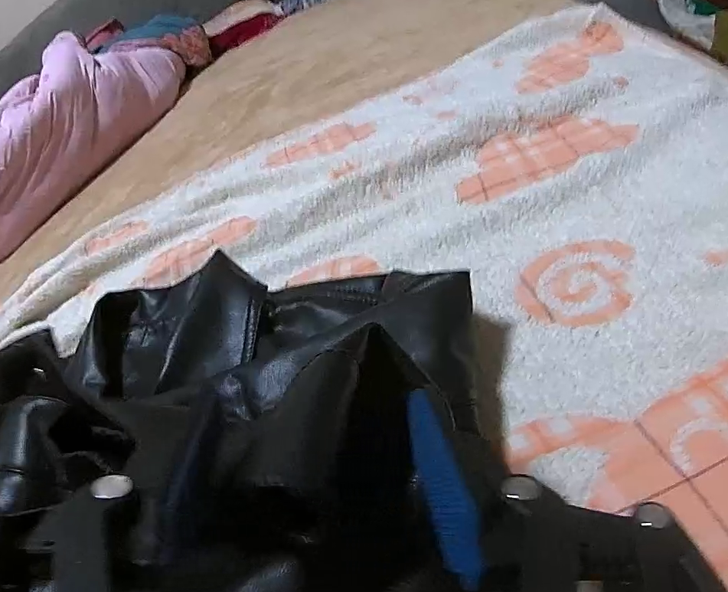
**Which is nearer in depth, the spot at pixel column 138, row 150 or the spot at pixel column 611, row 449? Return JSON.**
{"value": "spot at pixel column 611, row 449"}

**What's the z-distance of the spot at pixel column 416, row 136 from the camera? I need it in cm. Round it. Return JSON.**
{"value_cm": 39}

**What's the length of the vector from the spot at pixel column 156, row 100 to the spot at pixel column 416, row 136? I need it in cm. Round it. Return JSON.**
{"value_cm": 92}

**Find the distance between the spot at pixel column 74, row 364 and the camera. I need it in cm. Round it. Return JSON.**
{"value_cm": 34}

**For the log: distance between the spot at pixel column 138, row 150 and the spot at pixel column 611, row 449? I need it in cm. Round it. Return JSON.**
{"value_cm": 100}

